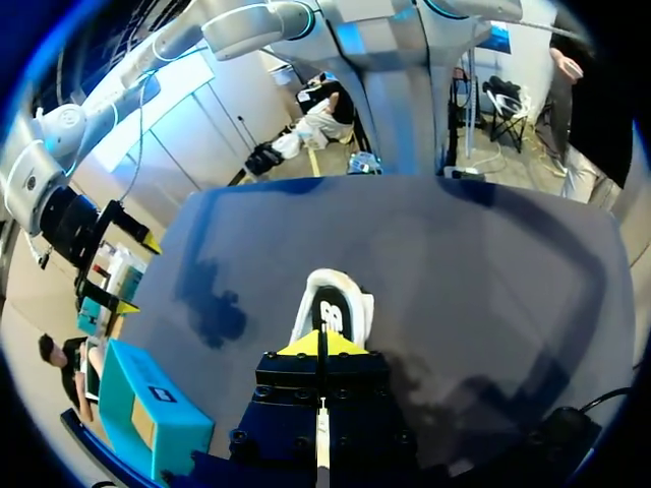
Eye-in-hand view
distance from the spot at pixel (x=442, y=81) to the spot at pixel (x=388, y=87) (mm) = 195
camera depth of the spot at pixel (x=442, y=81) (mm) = 447
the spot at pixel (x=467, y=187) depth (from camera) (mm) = 388
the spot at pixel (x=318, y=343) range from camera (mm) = 101
